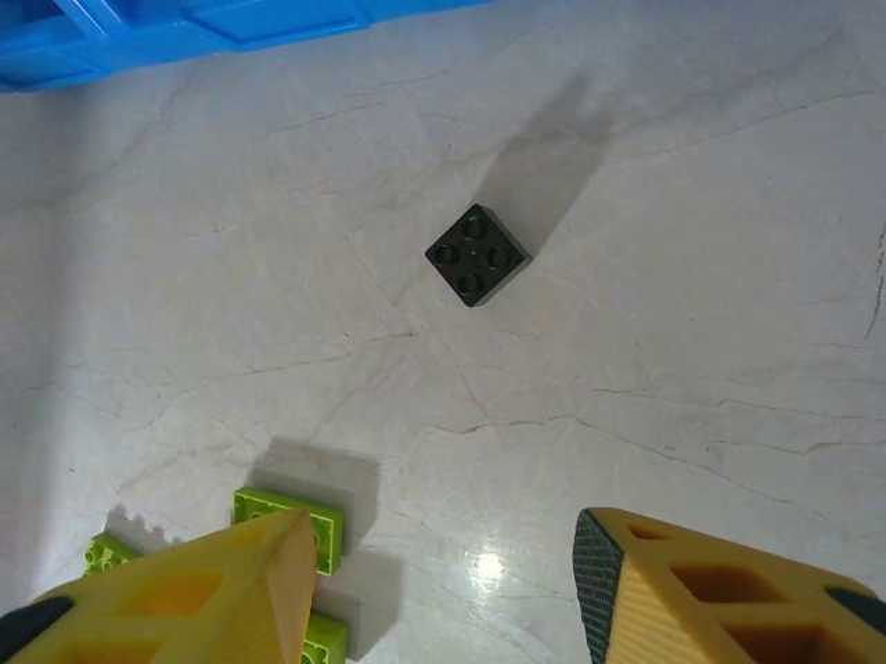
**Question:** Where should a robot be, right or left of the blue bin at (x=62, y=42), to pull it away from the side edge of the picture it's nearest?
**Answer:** Right.

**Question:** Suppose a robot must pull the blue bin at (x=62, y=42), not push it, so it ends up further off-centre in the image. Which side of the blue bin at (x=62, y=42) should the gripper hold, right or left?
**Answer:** Left.

